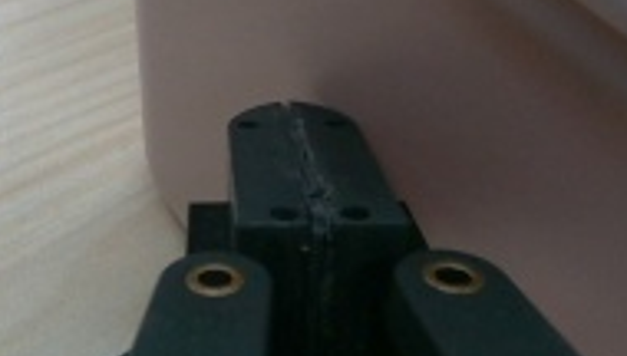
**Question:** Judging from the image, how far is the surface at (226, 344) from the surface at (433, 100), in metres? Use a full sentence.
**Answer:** The distance of the surface at (226, 344) from the surface at (433, 100) is about 0.041 m.

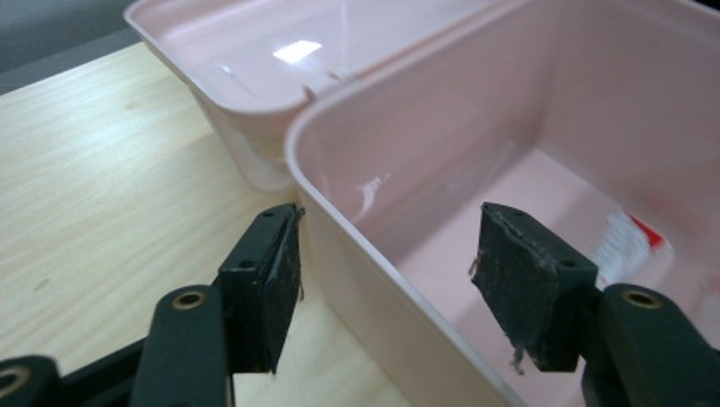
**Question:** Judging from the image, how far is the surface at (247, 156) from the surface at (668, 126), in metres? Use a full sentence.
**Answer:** The distance of the surface at (247, 156) from the surface at (668, 126) is about 0.247 m.

